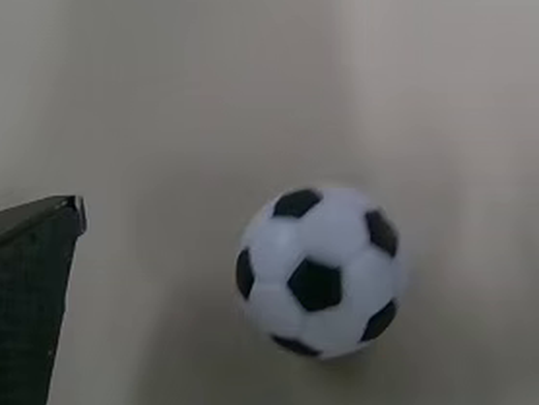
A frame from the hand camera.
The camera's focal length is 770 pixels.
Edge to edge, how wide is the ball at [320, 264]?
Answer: 2.2 centimeters
